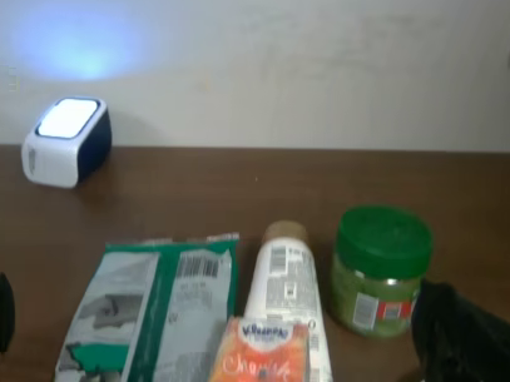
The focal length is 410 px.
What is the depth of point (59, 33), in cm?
60.0
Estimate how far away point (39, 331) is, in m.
0.337
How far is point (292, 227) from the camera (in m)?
0.369
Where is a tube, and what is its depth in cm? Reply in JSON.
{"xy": [285, 292], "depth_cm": 30.6}
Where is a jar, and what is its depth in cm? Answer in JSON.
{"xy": [385, 244], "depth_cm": 28.6}
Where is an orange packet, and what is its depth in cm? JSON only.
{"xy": [262, 355], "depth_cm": 24.4}
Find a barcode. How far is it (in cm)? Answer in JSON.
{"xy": [196, 267], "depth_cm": 36.1}
